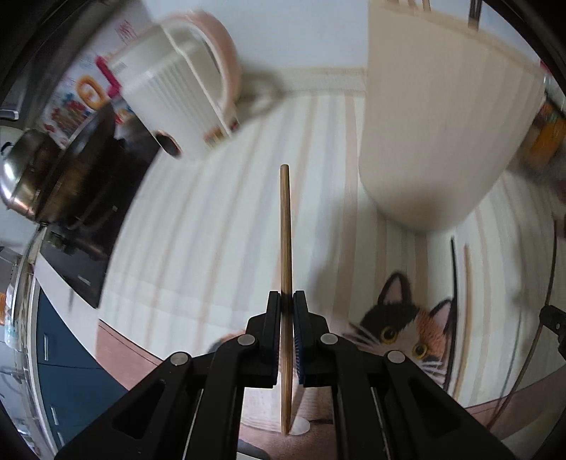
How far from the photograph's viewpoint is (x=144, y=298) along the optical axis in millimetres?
248

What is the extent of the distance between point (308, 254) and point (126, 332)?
285mm

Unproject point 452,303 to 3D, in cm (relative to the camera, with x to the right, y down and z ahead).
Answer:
(17.6, 6.7, 17.0)

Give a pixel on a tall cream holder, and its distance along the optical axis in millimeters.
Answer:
[435,116], 94 millimeters

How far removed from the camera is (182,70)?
7.70 inches

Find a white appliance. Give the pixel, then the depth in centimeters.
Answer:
[176, 82], 20.4 centimeters

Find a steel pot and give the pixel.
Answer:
(32,173)

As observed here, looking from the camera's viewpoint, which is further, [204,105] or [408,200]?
[204,105]

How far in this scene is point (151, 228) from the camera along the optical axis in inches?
11.50

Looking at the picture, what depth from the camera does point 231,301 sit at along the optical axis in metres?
0.223

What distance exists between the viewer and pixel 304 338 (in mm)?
77

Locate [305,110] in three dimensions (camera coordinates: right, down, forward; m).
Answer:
(0.036, -0.223, 0.323)

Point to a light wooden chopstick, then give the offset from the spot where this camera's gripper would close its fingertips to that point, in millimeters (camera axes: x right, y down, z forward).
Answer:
(286, 226), offset (1, -44, 9)

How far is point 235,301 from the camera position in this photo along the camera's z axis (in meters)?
0.222

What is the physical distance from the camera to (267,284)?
0.223 m

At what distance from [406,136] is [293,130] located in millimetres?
217

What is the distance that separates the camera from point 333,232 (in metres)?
0.230

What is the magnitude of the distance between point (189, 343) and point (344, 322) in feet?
0.567

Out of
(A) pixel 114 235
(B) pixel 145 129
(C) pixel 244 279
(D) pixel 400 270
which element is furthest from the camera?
(B) pixel 145 129

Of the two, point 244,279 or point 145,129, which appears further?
point 145,129

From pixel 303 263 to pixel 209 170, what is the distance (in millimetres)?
209

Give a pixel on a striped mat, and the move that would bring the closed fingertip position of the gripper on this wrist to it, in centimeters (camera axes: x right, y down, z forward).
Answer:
(212, 219), offset (-9.5, -6.1, 14.1)
